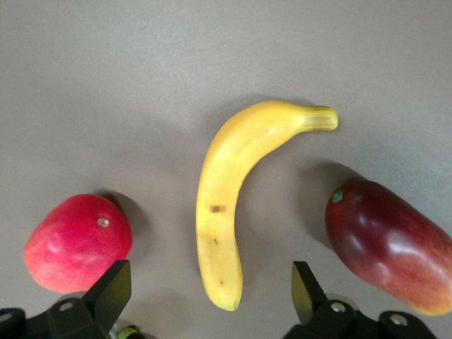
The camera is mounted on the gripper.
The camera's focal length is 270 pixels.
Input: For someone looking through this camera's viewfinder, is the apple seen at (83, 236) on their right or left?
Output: left
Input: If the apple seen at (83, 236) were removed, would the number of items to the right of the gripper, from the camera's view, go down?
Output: no
